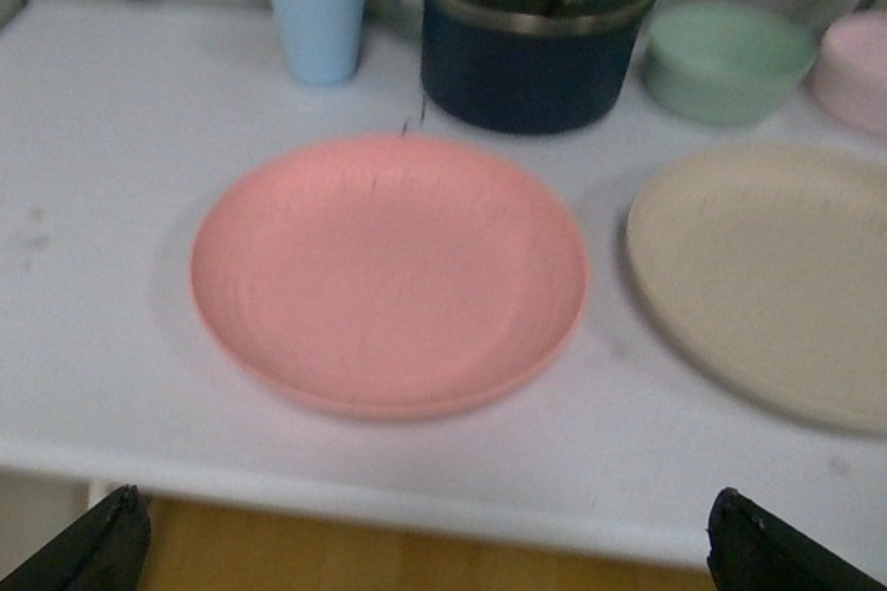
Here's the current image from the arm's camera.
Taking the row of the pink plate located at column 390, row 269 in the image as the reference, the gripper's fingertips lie below it.
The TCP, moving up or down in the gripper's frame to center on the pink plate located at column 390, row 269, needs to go 10.1 cm down.
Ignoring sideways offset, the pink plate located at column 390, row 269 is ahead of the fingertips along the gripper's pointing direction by 31.5 cm.
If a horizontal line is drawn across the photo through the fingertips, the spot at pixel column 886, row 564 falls below it.
